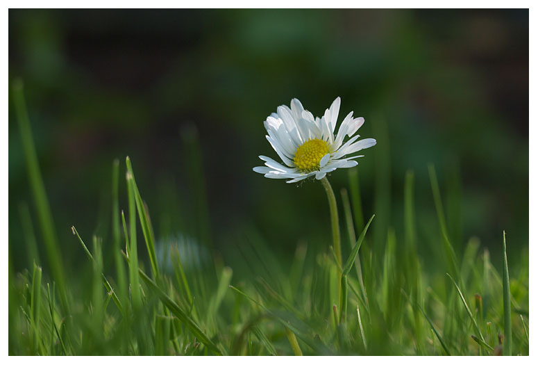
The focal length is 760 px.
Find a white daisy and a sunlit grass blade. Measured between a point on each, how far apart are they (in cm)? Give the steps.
White daisy: pixel (311, 142), depth ≈ 15.0 cm
Sunlit grass blade: pixel (39, 192), depth ≈ 14.8 cm
Gap across the image ≈ 5.4 cm
Depth gap = 15.0 − 14.8 = 0.2 cm
Straight-line distance = √(gap across the image² + depth gap²) = √(5.4² + 0.2²) = 5.4 cm
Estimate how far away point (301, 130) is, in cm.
15.2
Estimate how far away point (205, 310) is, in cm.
18.3
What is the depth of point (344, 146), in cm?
14.7
